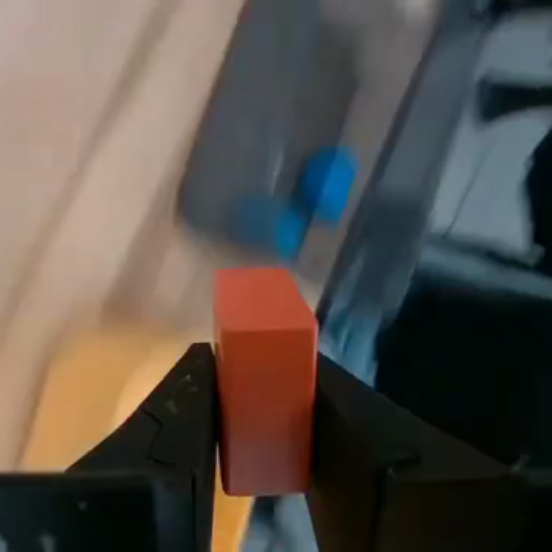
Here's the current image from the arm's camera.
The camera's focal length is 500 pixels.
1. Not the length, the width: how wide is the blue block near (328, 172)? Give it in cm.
3.3 centimetres
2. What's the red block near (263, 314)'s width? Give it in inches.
0.6 inches
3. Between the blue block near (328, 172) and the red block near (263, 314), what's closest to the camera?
the red block
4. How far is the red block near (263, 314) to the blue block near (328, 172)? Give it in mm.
267 millimetres
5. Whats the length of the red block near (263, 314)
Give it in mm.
42 millimetres
